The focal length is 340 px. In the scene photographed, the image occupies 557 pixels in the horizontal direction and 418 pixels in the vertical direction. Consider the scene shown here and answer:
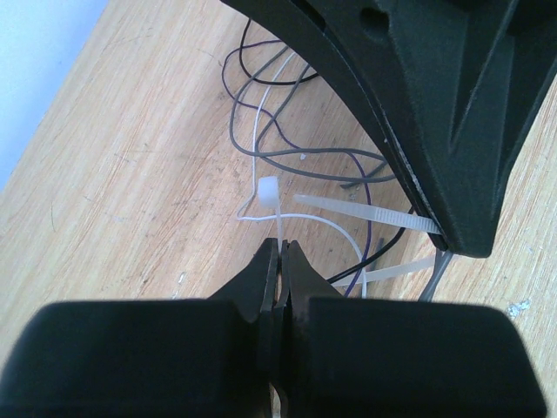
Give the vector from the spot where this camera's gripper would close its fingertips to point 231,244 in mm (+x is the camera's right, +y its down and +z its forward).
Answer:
(-32, 9, 122)

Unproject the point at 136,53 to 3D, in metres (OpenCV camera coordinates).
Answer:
(-0.188, -0.207, 0.446)

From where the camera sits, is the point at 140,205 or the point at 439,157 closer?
the point at 439,157

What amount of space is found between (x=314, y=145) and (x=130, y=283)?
0.676ft

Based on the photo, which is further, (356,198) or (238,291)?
(356,198)

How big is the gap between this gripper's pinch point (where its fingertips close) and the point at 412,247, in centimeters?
10.4

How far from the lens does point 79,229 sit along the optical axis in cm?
37.4

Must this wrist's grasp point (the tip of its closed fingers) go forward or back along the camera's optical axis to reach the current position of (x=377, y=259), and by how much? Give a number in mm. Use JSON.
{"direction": "forward", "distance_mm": 63}

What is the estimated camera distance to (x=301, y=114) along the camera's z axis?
0.28 meters

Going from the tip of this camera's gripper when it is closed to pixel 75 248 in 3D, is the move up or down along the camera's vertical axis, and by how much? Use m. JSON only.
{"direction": "down", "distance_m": 0.024}

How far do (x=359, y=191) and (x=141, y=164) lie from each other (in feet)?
0.79

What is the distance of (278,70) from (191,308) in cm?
30.7

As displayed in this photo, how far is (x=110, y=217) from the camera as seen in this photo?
355 mm

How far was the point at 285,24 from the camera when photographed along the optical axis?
0.11 metres

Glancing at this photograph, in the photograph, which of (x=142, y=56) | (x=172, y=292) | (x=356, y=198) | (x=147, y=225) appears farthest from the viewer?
(x=142, y=56)

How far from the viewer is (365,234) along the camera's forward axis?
8.76 inches

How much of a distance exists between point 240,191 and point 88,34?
495mm

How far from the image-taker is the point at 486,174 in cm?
10.8

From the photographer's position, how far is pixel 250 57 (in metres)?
0.34

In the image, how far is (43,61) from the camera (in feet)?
1.74

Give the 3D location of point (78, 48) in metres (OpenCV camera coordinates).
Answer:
(-0.335, -0.271, 0.564)

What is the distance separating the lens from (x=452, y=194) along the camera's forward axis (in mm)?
104

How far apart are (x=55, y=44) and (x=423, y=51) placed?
2.078ft

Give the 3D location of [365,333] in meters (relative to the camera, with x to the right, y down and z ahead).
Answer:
(0.008, 0.012, 0.032)

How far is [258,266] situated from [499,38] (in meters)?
0.10

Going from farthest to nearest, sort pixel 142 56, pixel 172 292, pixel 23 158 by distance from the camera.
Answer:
pixel 23 158
pixel 142 56
pixel 172 292

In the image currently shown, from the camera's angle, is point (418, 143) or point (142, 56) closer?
point (418, 143)
